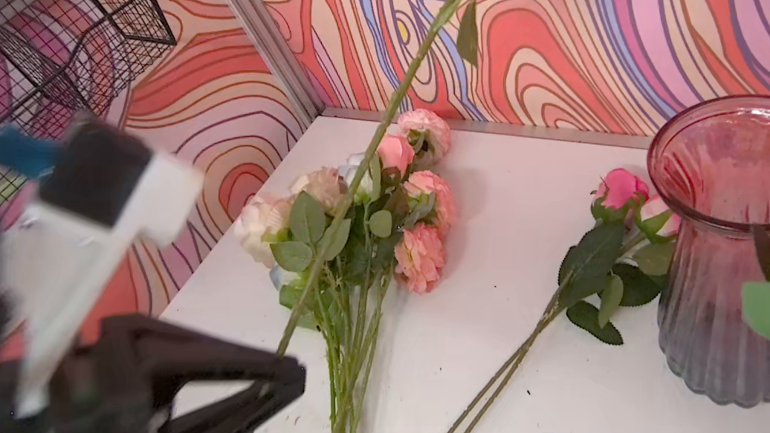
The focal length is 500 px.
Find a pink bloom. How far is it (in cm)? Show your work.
Pixel: (421, 255)
Endpoints: (418, 226), (423, 292)
Size in the image = sqrt((423 - 418)^2 + (292 - 226)^2) = 66 px
True size ≈ 6.9 cm
Distance = focal length * true size / size in the image = 500 * 6.9 / 66 = 52.3 cm
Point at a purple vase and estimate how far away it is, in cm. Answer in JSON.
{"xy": [748, 159], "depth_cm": 30.1}
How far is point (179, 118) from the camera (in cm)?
75.1
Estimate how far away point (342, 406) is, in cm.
48.4
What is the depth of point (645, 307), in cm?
46.6
